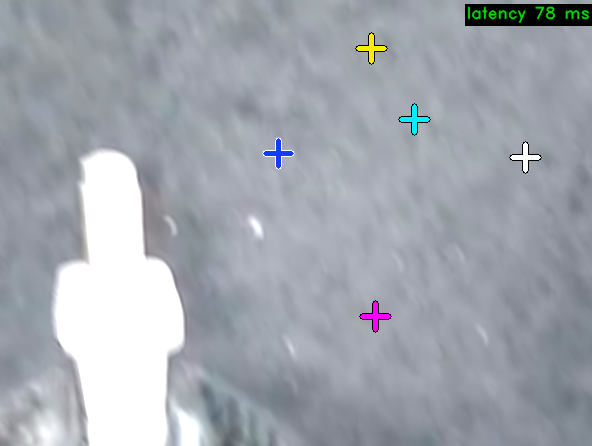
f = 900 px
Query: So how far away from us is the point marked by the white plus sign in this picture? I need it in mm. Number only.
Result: 135
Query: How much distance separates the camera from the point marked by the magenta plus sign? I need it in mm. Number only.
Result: 132
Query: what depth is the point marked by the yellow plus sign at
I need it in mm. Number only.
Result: 128
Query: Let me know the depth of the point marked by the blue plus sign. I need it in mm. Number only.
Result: 126
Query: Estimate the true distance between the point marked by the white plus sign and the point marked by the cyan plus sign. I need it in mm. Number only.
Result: 17
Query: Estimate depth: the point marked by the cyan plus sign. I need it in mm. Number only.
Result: 130
